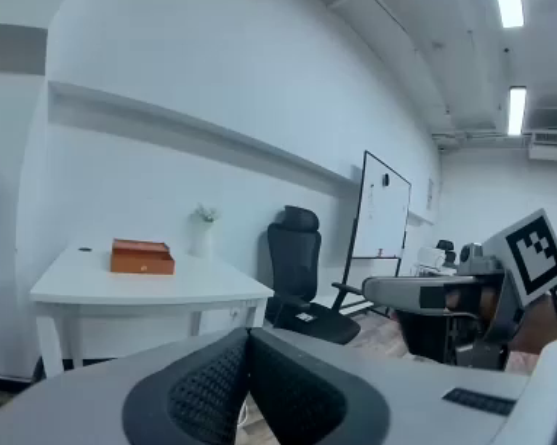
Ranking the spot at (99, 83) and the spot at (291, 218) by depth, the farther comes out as the spot at (291, 218).
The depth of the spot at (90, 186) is 3.1ft.
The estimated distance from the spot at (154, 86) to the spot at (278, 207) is 4.0ft.
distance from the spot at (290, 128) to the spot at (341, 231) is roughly 4.3ft
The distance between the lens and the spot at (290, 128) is 5.2ft.
